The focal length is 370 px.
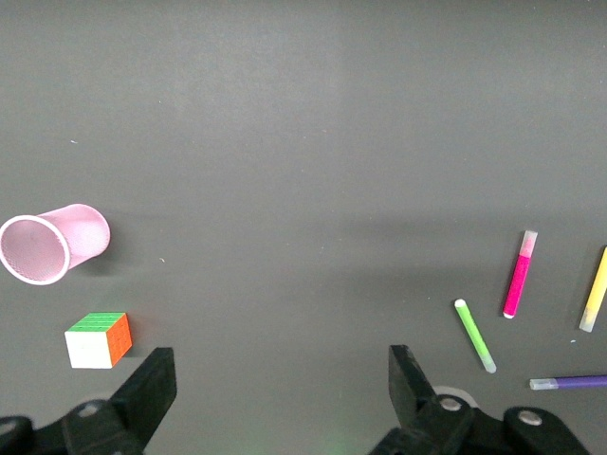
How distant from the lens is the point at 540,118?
1.531 feet

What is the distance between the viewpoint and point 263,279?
546 millimetres

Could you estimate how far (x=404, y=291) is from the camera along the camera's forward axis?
21.25 inches

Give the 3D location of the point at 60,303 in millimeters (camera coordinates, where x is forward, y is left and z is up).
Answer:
(574, 388, -114)

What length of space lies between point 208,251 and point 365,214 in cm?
23.4

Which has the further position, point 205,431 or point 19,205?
point 205,431

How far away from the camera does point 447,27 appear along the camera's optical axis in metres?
0.444

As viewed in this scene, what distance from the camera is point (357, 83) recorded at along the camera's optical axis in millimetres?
467

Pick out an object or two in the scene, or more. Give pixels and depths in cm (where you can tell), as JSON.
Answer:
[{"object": "pink cup", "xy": [52, 243]}, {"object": "pink marker", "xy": [519, 275], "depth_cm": 51.6}, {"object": "small colour cube", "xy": [98, 339], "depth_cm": 51.6}]

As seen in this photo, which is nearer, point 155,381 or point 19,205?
point 155,381

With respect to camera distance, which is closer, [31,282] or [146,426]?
[146,426]

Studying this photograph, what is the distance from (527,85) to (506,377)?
42.8 centimetres

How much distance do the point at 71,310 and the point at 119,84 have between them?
13.97 inches

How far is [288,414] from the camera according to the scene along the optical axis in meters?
0.609

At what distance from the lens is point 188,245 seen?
537mm

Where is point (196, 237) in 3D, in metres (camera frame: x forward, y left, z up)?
(0.533, 0.159, -0.009)

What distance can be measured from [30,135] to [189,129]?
22.5cm

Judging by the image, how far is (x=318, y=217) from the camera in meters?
0.517
